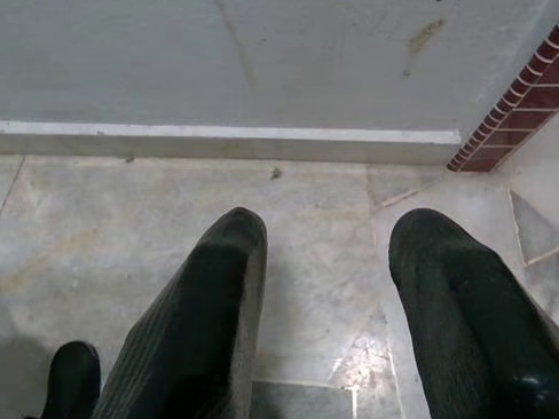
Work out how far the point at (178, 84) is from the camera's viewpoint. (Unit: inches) 21.1
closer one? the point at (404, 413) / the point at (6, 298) point at (404, 413)
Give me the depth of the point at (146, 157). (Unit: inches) 29.1
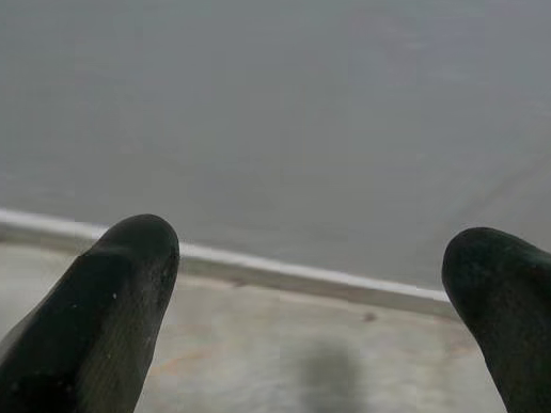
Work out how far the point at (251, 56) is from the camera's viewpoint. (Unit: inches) 12.8
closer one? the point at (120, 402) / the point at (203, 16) point at (120, 402)
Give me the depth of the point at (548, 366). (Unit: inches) 2.6
